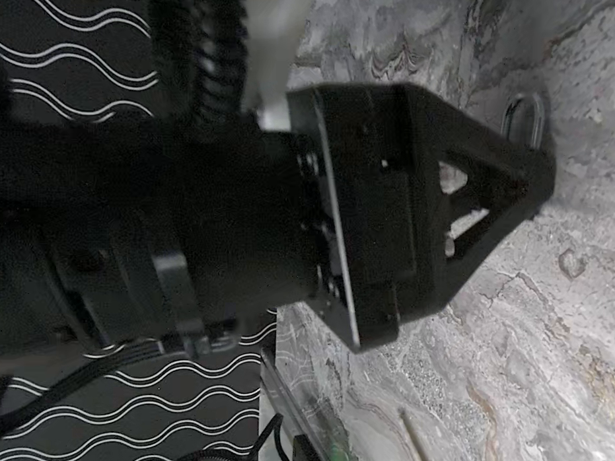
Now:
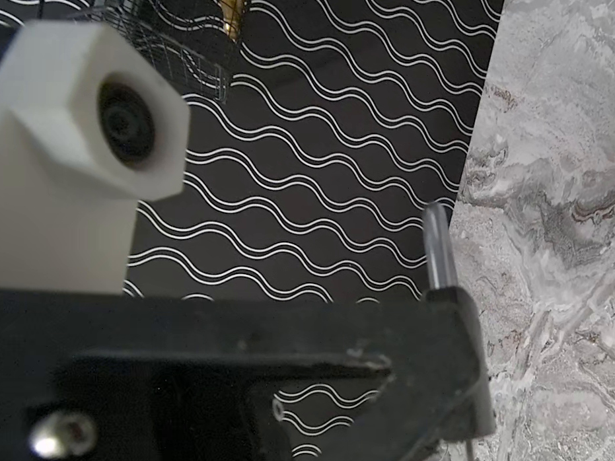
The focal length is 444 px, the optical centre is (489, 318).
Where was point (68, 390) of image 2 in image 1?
moved
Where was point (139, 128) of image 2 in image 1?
moved
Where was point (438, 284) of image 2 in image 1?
moved
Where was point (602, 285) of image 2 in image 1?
hidden
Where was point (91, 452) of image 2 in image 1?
moved
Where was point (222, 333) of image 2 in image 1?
moved
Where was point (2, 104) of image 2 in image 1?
out of view
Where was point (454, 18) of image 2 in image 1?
out of view
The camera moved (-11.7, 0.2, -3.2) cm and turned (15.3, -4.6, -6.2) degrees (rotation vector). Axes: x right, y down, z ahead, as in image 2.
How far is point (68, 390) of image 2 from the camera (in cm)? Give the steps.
In image 1: it moved, so can't triangulate
Estimated depth ~ 6.8 cm
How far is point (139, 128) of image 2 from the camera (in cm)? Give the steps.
In image 1: it moved, so can't triangulate
Estimated depth ~ 11.4 cm
